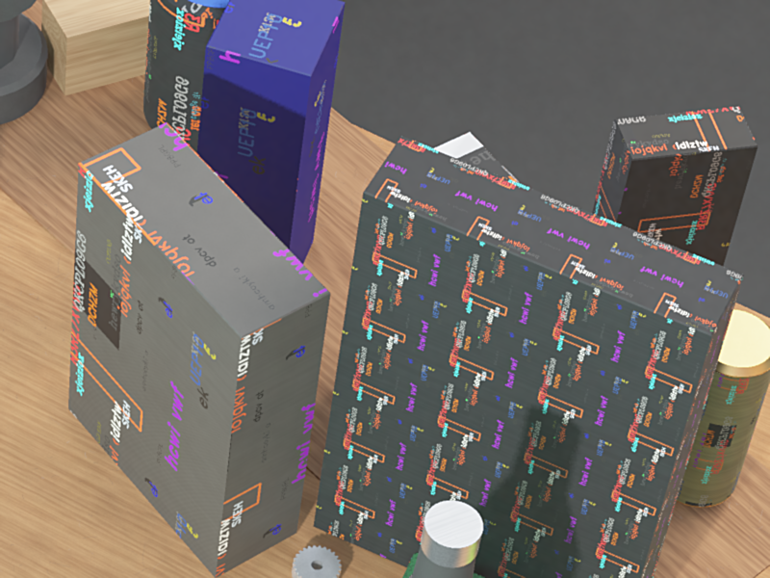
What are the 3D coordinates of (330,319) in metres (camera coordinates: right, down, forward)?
(-0.035, 0.020, 1.857)

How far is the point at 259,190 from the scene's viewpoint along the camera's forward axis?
1777mm

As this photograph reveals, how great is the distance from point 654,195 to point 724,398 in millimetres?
143

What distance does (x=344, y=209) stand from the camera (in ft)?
6.312

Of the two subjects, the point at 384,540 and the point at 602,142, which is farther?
the point at 602,142

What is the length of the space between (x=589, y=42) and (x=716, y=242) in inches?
57.97

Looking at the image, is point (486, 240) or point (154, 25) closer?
point (486, 240)

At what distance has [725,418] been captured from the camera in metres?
1.717

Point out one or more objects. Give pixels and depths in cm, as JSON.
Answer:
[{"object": "gear", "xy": [315, 562], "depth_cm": 172.0}]

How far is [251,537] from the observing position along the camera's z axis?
1707 mm

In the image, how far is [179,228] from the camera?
5.244 feet

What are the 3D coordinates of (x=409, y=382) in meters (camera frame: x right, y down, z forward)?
(0.014, 0.053, 1.614)

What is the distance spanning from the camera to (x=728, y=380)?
1.692 metres

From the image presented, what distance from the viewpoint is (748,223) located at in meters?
3.104

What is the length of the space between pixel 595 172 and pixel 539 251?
1631mm

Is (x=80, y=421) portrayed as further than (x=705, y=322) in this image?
Yes

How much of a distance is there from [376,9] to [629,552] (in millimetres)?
1710

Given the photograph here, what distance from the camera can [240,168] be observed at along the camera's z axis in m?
1.768
